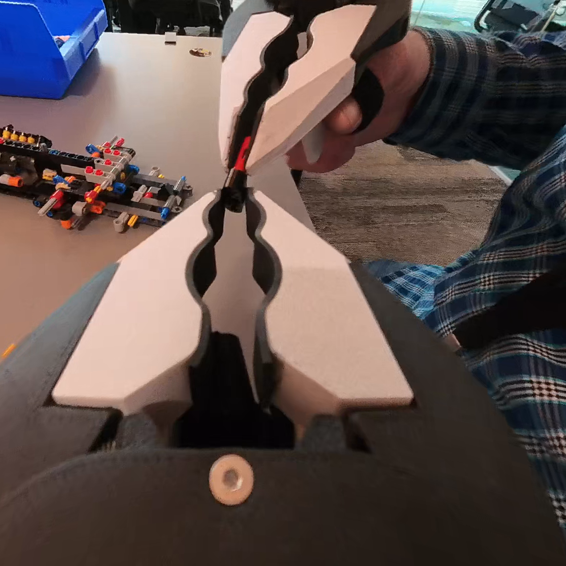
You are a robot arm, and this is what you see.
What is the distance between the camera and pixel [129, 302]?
80 millimeters

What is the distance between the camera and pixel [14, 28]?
292 millimeters

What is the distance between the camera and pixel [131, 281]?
85 millimeters

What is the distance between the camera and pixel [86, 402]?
62 millimeters

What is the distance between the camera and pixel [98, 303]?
79 millimeters

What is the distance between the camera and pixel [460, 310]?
203 millimeters

